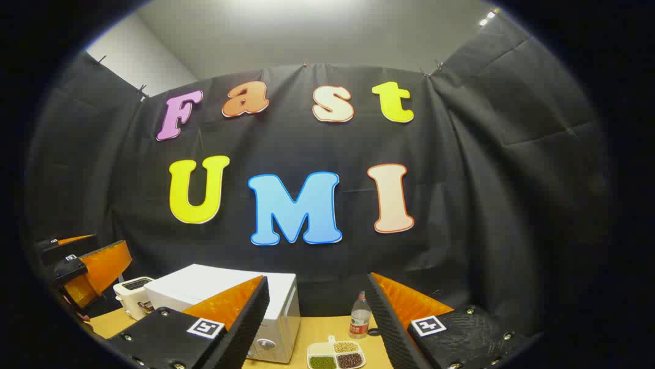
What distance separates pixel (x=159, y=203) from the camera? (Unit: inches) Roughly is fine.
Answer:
The camera is 25 inches from pixel (x=159, y=203).
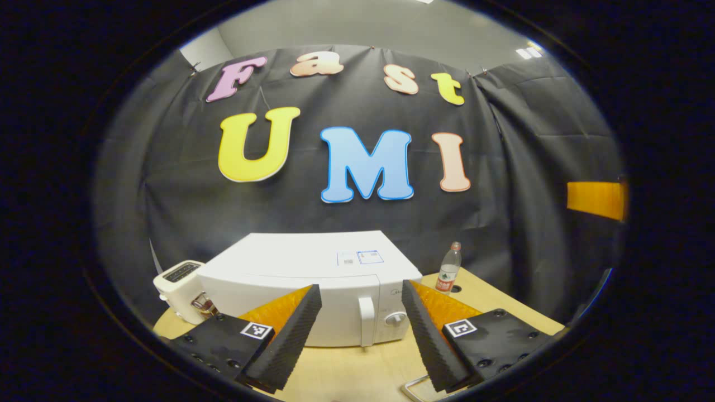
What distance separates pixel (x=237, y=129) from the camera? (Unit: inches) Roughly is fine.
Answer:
The camera is 21 inches from pixel (x=237, y=129).
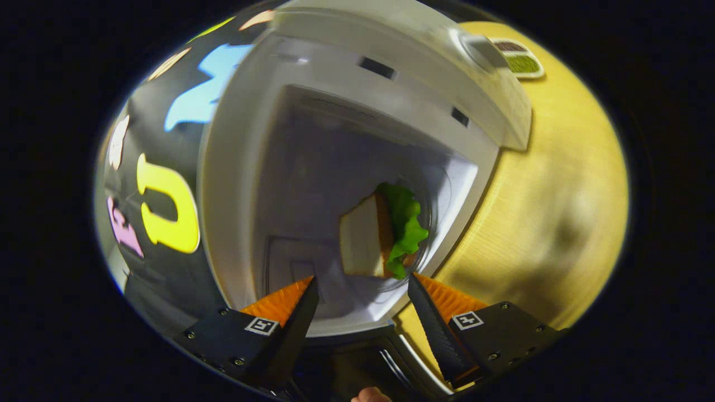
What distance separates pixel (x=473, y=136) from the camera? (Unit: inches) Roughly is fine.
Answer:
The camera is 5 inches from pixel (x=473, y=136).
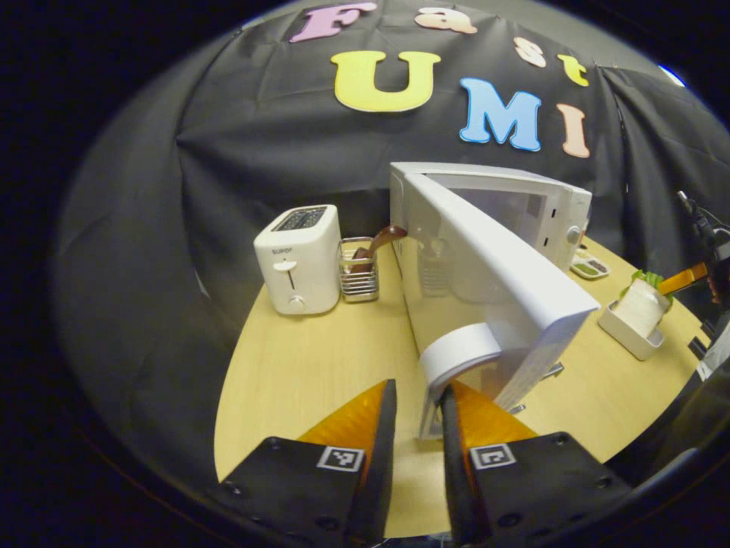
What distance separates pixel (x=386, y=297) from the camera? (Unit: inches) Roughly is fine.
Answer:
The camera is 19 inches from pixel (x=386, y=297).
